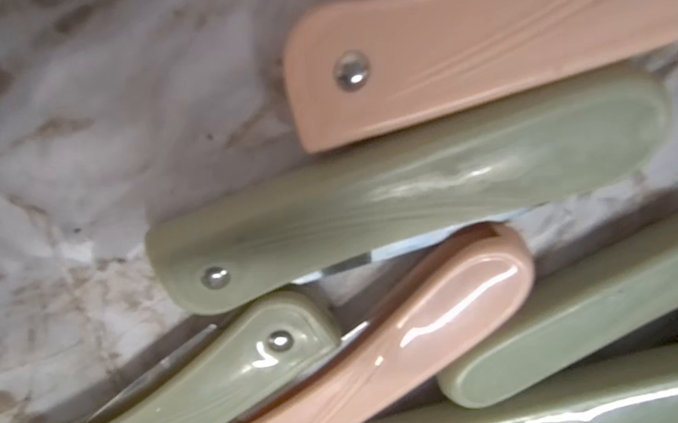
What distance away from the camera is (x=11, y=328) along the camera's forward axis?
0.306 ft

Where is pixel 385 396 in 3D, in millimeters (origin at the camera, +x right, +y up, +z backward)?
(10, -43, -113)

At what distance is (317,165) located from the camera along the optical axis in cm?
8.7

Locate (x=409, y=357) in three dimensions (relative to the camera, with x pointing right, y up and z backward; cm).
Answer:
(1.5, -3.2, -10.8)

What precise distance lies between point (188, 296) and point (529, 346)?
79mm

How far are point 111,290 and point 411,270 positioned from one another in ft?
0.221

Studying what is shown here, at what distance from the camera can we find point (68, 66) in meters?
0.073

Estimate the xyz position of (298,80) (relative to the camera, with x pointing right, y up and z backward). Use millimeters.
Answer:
(-7, 19, -75)

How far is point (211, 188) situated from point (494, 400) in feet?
0.281

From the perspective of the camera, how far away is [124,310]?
0.098 metres

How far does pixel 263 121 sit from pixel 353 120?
0.017 m

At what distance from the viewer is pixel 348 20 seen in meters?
0.073

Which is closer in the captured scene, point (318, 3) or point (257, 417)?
point (318, 3)

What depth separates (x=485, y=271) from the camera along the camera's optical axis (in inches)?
3.96

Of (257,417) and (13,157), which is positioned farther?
(257,417)

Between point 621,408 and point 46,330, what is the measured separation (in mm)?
138

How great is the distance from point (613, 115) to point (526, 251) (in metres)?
0.028

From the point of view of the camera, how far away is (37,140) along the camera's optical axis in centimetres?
7.7

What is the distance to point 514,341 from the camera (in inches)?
4.45

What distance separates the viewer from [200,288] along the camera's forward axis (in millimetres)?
89

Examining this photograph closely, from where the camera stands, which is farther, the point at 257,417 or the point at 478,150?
the point at 257,417
